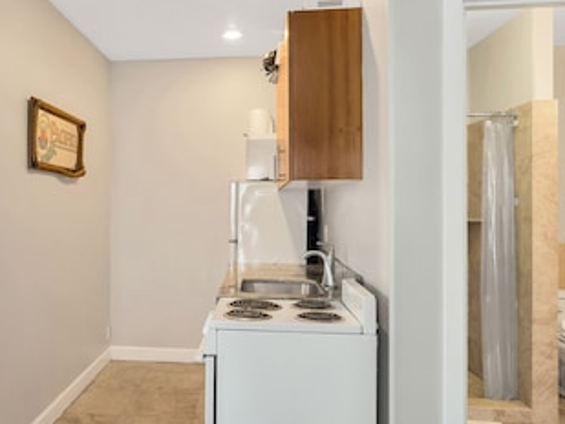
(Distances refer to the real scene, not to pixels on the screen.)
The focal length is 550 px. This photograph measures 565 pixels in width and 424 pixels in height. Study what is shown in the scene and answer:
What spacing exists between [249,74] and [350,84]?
2.39 meters

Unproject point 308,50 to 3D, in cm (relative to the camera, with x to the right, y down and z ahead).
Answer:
(9, -68, 237)

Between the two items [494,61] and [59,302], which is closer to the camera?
[59,302]

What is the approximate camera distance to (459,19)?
202 centimetres

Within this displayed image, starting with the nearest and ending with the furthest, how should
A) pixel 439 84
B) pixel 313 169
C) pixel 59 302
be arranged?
pixel 439 84 < pixel 313 169 < pixel 59 302

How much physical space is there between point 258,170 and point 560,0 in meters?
2.41

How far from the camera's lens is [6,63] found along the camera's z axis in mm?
2545

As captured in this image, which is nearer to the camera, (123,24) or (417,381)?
(417,381)

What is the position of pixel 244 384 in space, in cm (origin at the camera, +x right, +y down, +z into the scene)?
(-15, 63, 202)

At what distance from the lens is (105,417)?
336cm

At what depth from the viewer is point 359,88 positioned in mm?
2378

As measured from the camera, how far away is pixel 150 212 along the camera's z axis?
15.1ft

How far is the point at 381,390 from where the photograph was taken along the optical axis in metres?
2.15

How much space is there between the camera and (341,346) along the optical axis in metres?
2.06

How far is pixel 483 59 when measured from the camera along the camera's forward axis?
14.2ft

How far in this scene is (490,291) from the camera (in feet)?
12.8

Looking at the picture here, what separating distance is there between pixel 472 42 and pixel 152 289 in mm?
3156

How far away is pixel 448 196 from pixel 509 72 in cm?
235

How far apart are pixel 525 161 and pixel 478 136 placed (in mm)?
461

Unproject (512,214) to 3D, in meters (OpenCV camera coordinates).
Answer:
(1.45, 0.02, 3.92)

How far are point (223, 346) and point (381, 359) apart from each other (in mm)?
583

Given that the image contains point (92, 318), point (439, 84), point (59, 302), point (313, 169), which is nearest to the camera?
point (439, 84)
